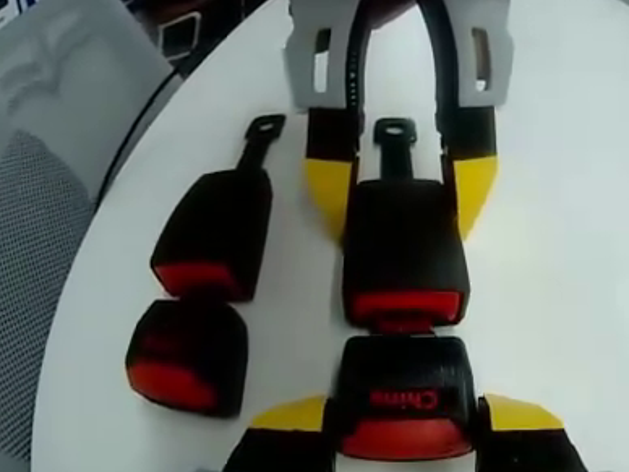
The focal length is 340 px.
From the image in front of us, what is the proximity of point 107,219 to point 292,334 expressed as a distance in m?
0.184

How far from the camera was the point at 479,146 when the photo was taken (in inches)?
5.35

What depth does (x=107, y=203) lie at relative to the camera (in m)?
0.249

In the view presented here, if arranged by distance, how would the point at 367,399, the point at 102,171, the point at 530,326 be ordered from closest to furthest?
the point at 367,399, the point at 530,326, the point at 102,171

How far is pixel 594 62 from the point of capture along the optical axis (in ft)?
0.904

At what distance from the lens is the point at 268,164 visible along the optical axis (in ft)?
0.783

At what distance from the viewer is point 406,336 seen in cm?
12.5

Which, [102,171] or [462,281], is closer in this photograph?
[462,281]

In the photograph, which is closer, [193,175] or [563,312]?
[563,312]

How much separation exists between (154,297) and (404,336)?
14.2 cm

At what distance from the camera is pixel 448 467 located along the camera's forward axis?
10.8 centimetres

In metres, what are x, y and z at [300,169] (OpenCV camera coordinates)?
(-0.010, -0.045, 0.231)

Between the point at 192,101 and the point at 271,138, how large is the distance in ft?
0.489

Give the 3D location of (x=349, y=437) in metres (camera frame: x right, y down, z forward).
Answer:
(0.009, 0.069, 0.104)

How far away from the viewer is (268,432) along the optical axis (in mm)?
83

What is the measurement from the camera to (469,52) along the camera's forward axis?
11.7cm

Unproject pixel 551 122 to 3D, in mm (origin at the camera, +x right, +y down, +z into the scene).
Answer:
(188, -98, 221)

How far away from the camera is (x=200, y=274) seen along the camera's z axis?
150 mm

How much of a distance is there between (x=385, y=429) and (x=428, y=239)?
80 millimetres

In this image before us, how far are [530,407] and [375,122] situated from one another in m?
0.198

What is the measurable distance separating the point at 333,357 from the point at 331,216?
0.065m

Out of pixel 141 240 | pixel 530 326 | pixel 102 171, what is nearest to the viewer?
pixel 530 326

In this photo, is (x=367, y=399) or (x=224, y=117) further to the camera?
(x=224, y=117)
